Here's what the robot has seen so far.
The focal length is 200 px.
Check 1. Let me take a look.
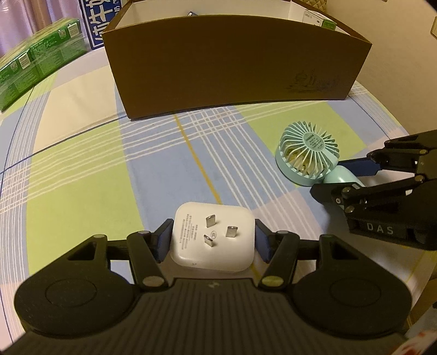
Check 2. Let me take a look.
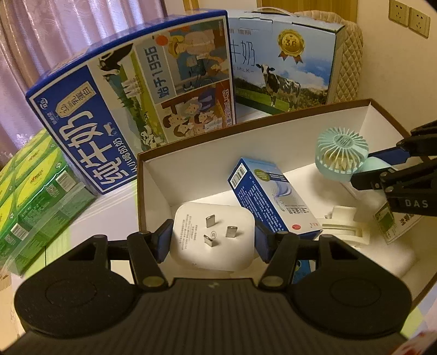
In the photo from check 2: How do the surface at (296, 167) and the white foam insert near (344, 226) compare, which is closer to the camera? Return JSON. {"estimate": "white foam insert near (344, 226)"}
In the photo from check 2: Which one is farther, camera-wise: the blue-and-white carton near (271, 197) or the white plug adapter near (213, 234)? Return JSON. {"estimate": "blue-and-white carton"}
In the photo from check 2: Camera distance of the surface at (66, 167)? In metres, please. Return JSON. {"estimate_m": 0.254}
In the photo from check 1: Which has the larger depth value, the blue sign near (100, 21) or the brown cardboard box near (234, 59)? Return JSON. {"estimate": "blue sign"}
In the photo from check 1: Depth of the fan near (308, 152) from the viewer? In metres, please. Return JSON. {"estimate_m": 0.172}
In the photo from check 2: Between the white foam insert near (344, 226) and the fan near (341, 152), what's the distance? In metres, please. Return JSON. {"estimate_m": 0.103}
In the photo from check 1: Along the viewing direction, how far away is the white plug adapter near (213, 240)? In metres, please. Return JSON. {"estimate_m": 0.129}
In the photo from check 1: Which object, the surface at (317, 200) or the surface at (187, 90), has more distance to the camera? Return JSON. {"estimate": "surface at (187, 90)"}
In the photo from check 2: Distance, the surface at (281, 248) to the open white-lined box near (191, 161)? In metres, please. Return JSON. {"estimate_m": 0.168}
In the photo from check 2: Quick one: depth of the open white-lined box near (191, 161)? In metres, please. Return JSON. {"estimate_m": 0.236}
